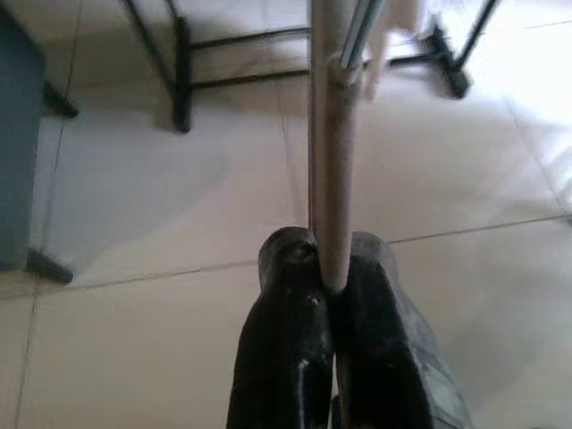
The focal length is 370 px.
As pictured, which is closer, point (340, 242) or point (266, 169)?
point (340, 242)

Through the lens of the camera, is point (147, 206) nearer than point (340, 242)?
No

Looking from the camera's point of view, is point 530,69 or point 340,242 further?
point 530,69

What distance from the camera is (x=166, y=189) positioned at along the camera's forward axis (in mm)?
797

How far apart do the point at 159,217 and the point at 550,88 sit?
37.31 inches

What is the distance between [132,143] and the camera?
2.772 feet

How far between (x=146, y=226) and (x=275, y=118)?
1.244 ft

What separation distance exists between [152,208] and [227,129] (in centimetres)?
24.8

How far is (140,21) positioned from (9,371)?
686 millimetres

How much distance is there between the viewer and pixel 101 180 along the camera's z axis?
81.8 centimetres

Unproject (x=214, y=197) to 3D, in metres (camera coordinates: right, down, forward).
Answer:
(-0.161, -0.037, 0.781)

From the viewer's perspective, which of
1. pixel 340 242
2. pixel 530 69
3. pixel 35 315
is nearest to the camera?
pixel 340 242

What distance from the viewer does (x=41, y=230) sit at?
30.80 inches

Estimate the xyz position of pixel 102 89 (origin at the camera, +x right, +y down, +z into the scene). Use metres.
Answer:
(-0.474, -0.320, 0.911)

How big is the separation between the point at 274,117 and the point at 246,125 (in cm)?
6.9

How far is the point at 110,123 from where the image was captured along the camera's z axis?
86.9 centimetres

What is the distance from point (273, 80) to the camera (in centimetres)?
88.1

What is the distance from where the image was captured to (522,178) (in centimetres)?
75.7

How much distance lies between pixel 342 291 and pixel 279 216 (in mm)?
685

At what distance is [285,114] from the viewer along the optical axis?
33.22 inches

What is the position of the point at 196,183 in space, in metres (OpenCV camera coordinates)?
(-0.204, -0.070, 0.796)

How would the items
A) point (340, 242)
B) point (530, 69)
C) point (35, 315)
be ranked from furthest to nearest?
point (530, 69) > point (35, 315) > point (340, 242)

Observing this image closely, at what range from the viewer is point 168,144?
837mm
